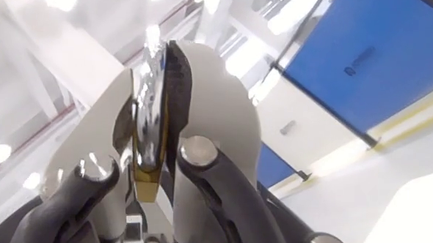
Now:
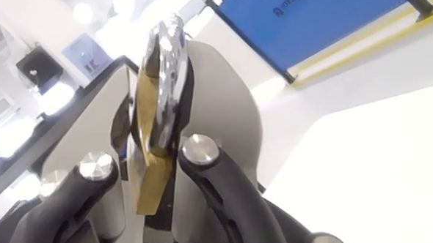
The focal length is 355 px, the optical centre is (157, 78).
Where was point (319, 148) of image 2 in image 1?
[407, 220]
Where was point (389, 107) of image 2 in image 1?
out of view
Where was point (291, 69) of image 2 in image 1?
[372, 131]
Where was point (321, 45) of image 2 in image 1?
[402, 104]
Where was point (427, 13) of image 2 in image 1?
out of view
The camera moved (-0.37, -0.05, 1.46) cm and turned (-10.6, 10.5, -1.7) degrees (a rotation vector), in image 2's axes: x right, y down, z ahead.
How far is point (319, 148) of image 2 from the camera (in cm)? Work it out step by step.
In image 1: (407, 220)
Lens distortion: too large to triangulate
Estimated depth ≈ 61.4 cm
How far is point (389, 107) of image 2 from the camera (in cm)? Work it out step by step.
In image 1: out of view, so can't triangulate
Estimated depth ≈ 52.9 cm
